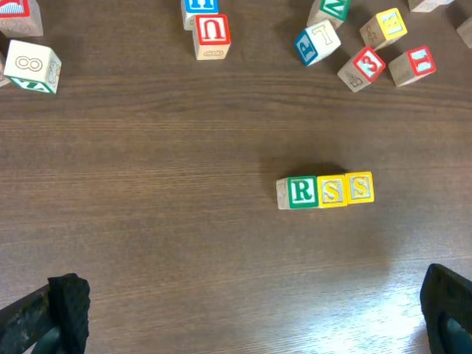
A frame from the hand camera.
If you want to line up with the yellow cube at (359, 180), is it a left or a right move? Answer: right
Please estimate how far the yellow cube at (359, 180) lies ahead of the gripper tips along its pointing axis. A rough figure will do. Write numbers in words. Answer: twenty-one centimetres
